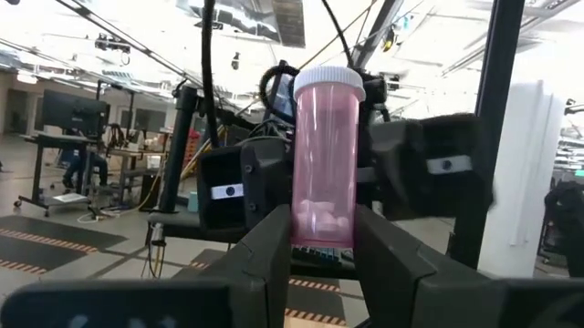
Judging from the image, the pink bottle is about 0.061 m long.
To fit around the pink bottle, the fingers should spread 0.021 m.
